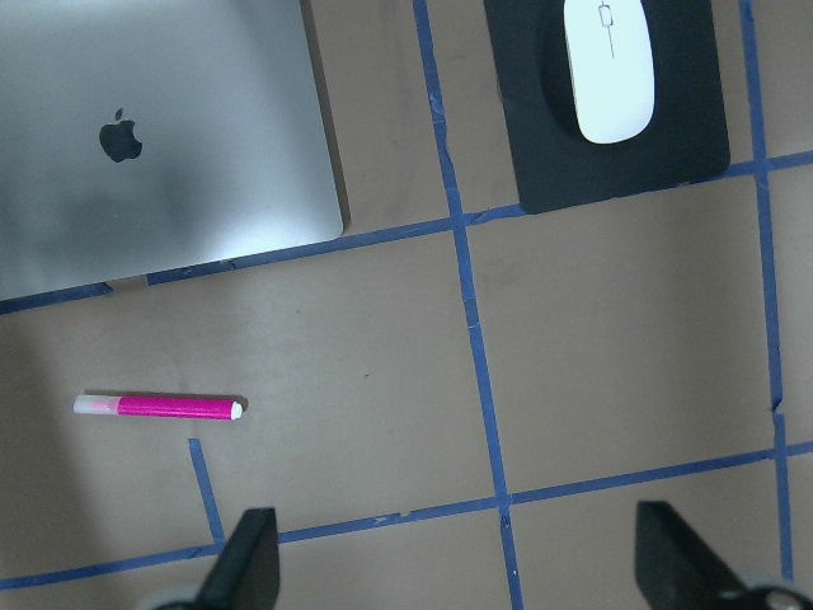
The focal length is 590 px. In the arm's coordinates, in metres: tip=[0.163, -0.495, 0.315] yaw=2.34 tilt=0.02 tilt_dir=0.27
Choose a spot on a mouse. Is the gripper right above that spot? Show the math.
Mouse: pixel (607, 41)
Spot straight below the gripper: (430, 331)
Gap right in the picture ≈ 0.128 m
Gap up in the picture ≈ 0.214 m
Picture right, in the arm's axes = (cos(yaw), sin(yaw)) = (cos(2.34), sin(2.34)) = (-0.696, 0.718)
Picture up, in the arm's axes = (-sin(yaw), cos(yaw)) = (-0.718, -0.696)
Move = gap right × picture right + gap up × picture up = 0.128 × (-0.696, 0.718) + 0.214 × (-0.718, -0.696) = (-0.243, -0.057) m
Target = tip + move = (0.163, -0.495) + (-0.243, -0.057) = (-0.080, -0.552) m
Length of the move = √((-0.243)² + (-0.057)²) = 0.250 m
Lined up (within 0.02 m)? 0.250 ≥ 0.02, so no
